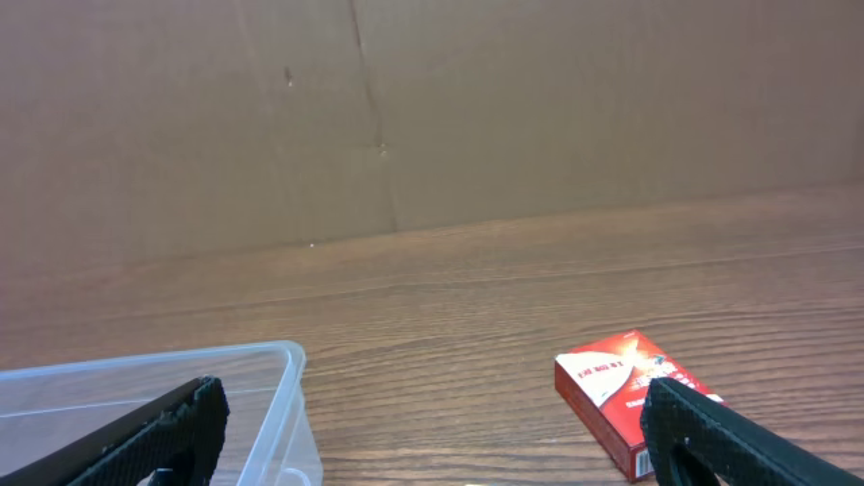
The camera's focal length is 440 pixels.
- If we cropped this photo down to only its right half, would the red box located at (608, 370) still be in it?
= yes
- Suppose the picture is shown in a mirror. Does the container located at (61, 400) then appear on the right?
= yes
